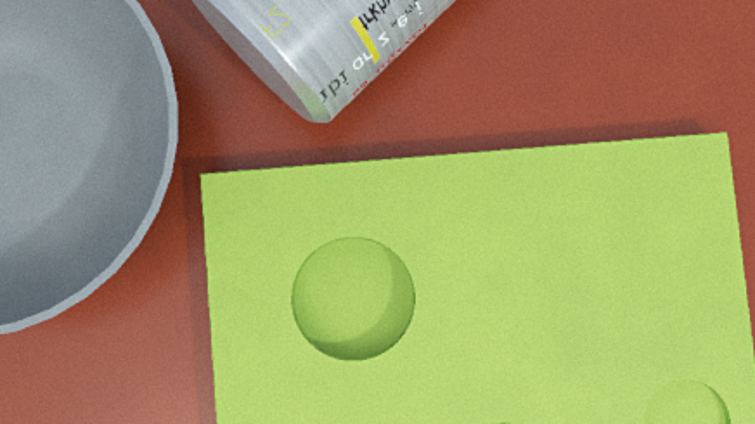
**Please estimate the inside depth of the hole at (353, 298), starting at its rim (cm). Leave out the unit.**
1.3

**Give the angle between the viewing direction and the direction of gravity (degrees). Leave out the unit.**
6

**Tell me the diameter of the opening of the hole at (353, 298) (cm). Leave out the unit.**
4.8

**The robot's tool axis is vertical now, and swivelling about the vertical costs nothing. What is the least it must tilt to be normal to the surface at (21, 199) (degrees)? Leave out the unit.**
0

